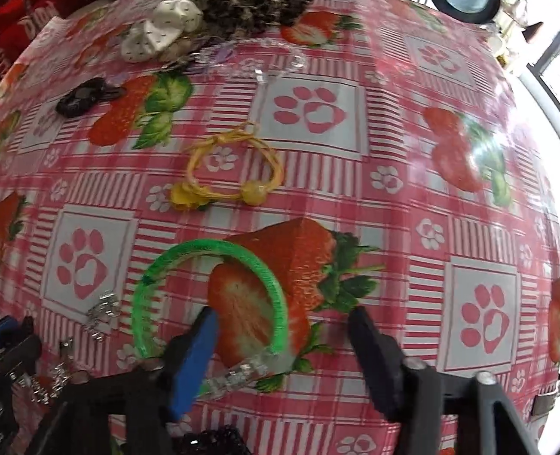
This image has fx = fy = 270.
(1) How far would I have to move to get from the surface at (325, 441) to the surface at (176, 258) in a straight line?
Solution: Around 0.121 metres, point to point.
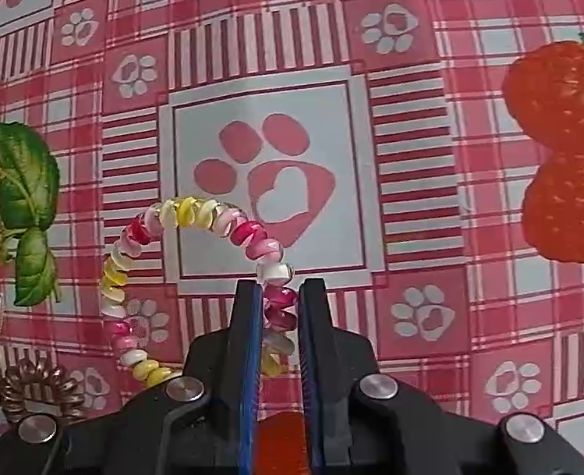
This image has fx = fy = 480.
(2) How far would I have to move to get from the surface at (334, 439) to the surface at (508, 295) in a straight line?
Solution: Around 0.095 metres, point to point.
